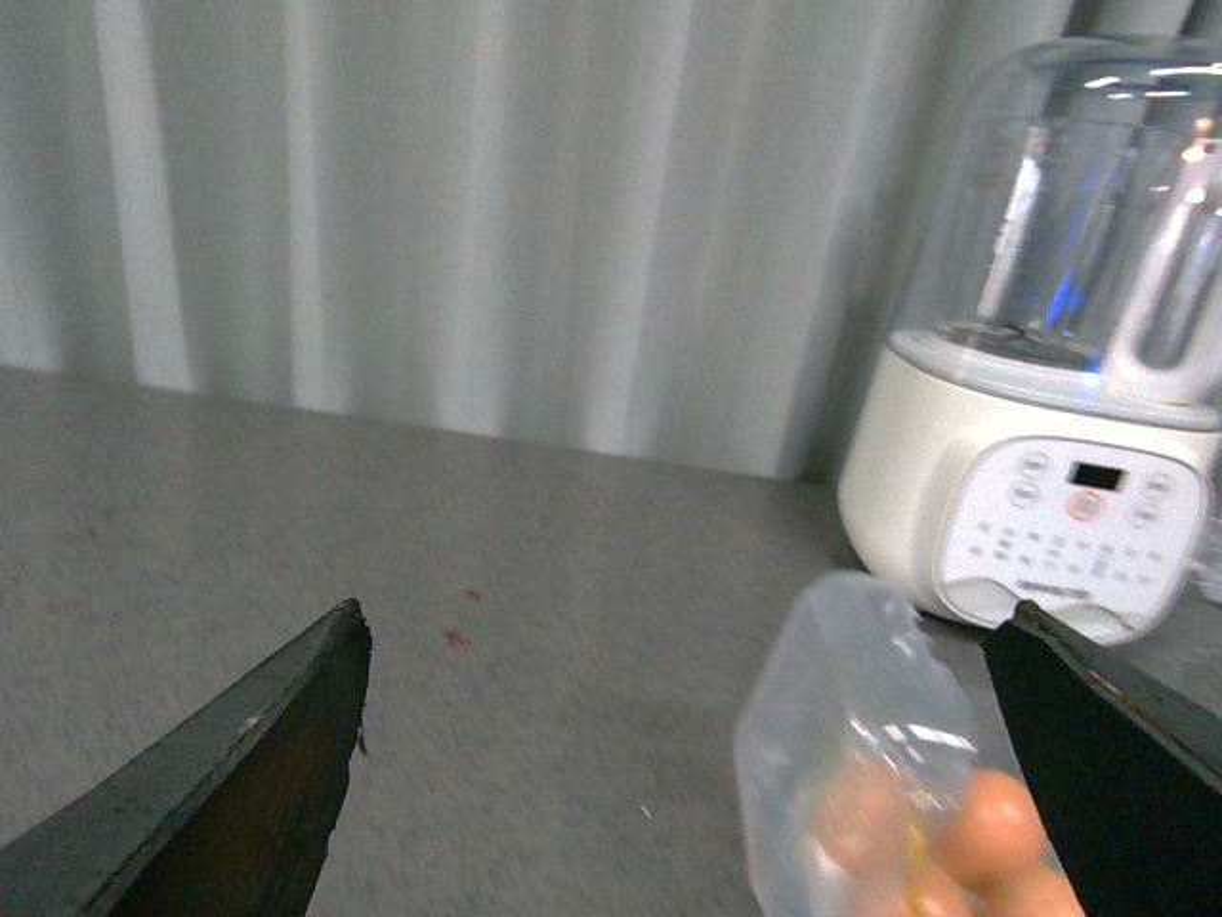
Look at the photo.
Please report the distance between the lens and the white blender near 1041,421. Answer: about 445 mm
